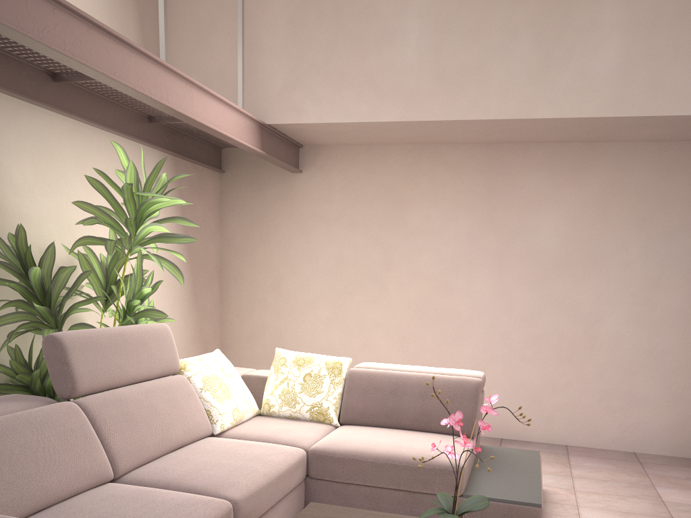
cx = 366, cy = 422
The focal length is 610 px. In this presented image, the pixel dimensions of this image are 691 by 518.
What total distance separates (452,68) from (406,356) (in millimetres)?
2074

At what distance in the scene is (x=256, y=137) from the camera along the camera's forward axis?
4.18 metres

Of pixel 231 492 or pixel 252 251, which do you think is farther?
pixel 252 251

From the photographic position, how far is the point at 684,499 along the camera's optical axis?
3.69m

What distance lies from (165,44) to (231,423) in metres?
1.96

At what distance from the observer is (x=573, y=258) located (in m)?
4.56

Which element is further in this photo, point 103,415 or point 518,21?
point 518,21

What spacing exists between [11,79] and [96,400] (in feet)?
6.11

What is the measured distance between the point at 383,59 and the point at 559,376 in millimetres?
2563

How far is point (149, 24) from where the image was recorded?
4.22 m

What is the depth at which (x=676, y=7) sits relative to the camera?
3.52 metres

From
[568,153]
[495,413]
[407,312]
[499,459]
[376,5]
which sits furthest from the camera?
[407,312]

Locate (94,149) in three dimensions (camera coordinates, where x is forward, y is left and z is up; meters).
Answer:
(3.69, 1.64, 1.65)

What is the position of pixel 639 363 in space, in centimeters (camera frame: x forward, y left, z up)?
(459, -205, 44)

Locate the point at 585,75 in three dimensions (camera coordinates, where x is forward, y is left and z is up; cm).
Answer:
(370, -133, 210)

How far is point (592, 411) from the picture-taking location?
475 centimetres

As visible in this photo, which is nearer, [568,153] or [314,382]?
[314,382]

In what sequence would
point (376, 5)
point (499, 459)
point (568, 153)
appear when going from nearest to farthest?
point (499, 459)
point (376, 5)
point (568, 153)

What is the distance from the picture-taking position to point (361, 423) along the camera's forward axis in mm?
3502

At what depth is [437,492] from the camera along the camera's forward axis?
2913 mm

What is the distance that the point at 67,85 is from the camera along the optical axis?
3420mm

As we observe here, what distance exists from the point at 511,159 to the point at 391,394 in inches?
89.6

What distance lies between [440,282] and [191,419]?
8.55 feet
